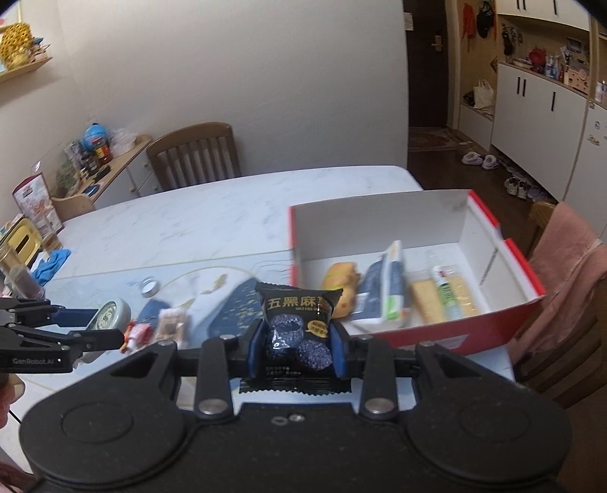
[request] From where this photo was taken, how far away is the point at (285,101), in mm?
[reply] 1167 millimetres
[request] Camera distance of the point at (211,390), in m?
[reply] 0.062 metres
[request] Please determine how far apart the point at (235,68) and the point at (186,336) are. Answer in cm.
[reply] 117.8 centimetres
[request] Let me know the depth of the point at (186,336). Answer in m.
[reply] 0.381 metres
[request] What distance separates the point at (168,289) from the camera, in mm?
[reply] 465 millimetres
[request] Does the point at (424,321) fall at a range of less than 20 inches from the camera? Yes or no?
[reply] Yes
